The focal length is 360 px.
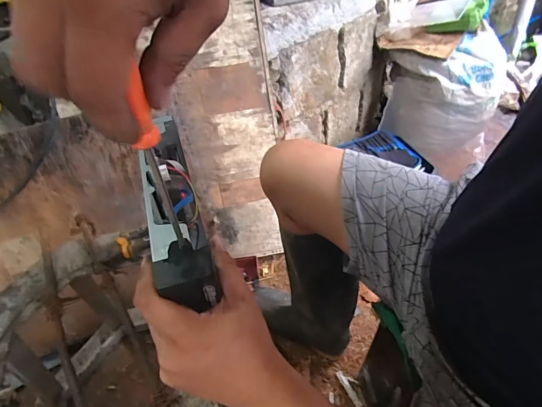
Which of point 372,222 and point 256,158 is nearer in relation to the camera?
point 372,222

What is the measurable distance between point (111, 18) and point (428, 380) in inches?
17.29

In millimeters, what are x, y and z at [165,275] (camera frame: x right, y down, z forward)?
(-75, 51, 258)

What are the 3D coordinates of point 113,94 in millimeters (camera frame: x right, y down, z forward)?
(-64, -44, 147)

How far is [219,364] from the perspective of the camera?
0.256 m

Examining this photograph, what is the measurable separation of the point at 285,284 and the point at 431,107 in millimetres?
793

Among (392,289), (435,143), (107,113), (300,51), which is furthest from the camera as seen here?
(435,143)

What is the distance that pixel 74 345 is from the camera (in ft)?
2.885

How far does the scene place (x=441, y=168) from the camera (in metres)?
1.338

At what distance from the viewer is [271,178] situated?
1.938 feet

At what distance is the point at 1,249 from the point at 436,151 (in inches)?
52.67

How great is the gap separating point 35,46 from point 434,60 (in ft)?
3.977

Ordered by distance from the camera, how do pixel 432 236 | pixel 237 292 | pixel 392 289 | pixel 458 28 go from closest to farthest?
pixel 237 292 < pixel 432 236 < pixel 392 289 < pixel 458 28

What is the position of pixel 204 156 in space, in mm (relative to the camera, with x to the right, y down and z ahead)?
(-157, -110, 852)

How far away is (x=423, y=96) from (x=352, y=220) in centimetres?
90.1

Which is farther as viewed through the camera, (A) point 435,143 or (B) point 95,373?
(A) point 435,143

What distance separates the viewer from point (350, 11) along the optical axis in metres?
1.025

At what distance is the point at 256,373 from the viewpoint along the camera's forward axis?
0.266m

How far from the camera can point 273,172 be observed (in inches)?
23.06

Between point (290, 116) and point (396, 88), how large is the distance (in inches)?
17.45

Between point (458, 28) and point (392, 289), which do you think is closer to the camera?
point (392, 289)

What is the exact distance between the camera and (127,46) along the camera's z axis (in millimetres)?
137

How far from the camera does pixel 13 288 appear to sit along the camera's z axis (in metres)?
0.561
